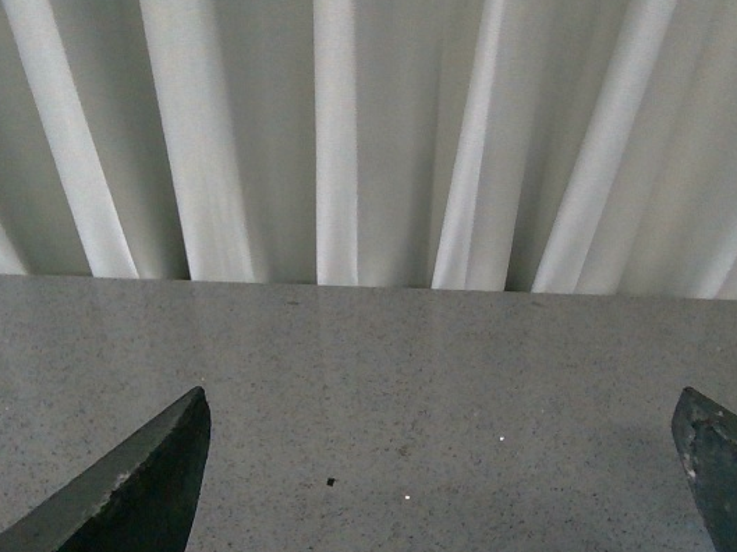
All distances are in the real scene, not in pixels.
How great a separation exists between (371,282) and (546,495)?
0.327 meters

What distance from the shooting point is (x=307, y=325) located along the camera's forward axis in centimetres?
59.9

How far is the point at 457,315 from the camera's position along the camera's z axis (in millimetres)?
615

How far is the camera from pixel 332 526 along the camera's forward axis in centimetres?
38.9

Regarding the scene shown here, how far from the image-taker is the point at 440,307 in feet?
2.063

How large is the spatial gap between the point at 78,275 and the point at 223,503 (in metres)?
0.433

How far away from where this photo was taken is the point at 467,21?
1.734ft

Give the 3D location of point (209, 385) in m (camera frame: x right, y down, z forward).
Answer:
(-0.147, 0.102, 0.517)

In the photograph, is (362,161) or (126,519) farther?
(362,161)

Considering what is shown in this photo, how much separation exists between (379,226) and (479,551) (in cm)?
35.4

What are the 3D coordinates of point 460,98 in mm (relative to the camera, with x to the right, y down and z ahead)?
(94, -180, 566)

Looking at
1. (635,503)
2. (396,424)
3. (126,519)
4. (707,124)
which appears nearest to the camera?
(126,519)

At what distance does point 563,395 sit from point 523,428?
6.4cm

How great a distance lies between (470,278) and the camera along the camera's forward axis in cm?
64.7

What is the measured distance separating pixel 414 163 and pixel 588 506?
37.2 cm

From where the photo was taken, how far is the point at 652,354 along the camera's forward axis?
0.558 meters

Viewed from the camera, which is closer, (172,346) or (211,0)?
(211,0)

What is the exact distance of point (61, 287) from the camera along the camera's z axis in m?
0.666

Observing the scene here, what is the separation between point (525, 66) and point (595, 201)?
15.9 centimetres

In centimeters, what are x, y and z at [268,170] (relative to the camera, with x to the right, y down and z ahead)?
(-11.0, -11.5, 61.8)

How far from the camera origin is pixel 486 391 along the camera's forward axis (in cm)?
50.9

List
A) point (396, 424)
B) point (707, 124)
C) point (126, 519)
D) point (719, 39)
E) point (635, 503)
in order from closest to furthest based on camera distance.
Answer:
point (126, 519) → point (635, 503) → point (396, 424) → point (719, 39) → point (707, 124)

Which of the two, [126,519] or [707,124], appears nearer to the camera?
[126,519]
